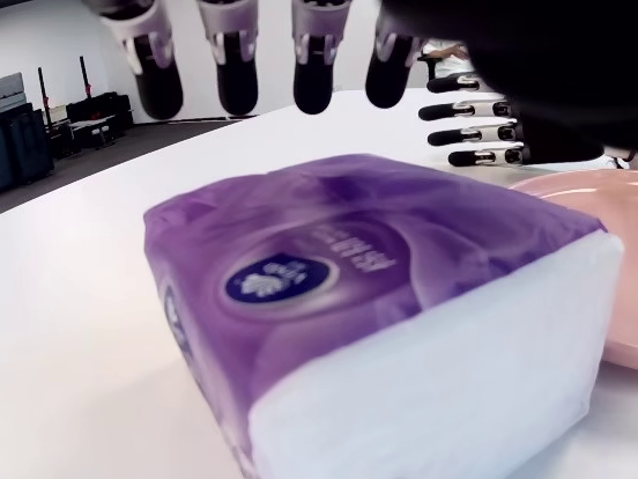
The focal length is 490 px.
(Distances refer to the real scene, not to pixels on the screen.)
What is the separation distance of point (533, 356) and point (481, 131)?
31.3 cm

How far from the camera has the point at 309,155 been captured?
509 mm

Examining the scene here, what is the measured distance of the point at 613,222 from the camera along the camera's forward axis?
0.233 metres

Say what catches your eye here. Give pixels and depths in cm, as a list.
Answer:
- pack (372, 310): 7.6 cm
- plate (615, 205): 24.8 cm

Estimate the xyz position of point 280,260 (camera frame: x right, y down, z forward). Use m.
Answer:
(-0.008, 0.004, 0.098)

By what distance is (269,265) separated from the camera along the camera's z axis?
0.098m

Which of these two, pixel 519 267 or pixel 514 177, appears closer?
pixel 519 267

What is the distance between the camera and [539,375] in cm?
9.6

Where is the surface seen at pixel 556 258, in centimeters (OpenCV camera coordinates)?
(4.8, 0.4, 8.8)

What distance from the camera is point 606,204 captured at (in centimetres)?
25.0

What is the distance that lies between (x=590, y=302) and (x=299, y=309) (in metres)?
0.068

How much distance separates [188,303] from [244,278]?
1.3 cm

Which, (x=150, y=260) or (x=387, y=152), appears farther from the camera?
(x=387, y=152)

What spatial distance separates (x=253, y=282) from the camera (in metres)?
0.093

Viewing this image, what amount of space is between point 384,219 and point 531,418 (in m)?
0.061

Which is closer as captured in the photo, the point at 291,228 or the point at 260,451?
the point at 260,451

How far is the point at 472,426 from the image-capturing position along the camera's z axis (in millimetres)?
89

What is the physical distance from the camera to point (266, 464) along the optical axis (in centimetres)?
6.8
